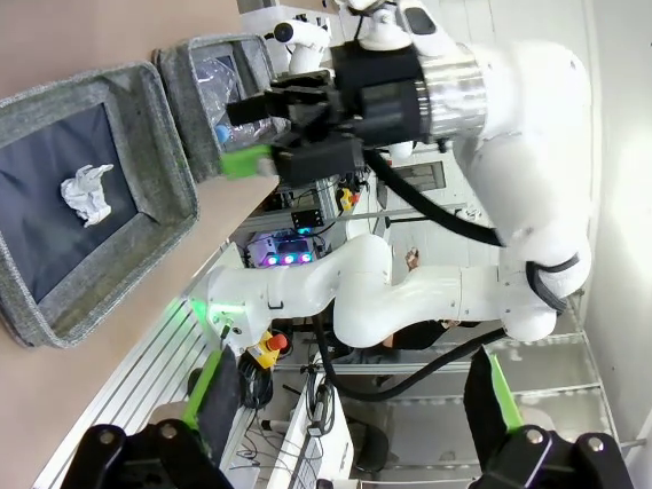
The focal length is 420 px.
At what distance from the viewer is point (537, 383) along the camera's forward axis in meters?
2.962

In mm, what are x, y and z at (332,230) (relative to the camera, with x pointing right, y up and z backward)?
(35, 69, -2097)

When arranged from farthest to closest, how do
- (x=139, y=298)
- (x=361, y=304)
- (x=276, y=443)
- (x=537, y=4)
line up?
(x=537, y=4), (x=276, y=443), (x=361, y=304), (x=139, y=298)

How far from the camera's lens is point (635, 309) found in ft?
7.682

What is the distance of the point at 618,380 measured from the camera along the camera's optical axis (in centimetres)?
255.0

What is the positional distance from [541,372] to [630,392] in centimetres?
84.3

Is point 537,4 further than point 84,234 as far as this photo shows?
Yes

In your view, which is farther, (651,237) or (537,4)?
(537,4)

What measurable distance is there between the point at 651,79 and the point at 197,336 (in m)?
2.715

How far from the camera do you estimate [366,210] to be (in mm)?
2265

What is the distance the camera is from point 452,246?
11.343 feet

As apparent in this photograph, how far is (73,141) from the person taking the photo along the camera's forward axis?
1.339 ft

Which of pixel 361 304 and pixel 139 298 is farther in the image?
pixel 361 304

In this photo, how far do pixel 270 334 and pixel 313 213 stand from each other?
1.065 metres

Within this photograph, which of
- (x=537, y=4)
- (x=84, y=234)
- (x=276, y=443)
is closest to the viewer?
(x=84, y=234)

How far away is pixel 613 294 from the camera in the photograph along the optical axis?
2739mm

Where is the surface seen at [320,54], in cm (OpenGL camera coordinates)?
(-2.2, 66.5, -135.5)

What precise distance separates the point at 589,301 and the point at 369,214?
2566mm

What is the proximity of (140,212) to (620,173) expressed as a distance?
3.169 m

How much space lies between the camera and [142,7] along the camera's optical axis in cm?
51.5

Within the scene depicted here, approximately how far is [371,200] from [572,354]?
234.8 centimetres

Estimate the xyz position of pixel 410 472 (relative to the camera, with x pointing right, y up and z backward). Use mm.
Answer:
(591, -1594, -2578)

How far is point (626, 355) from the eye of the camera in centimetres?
245.3
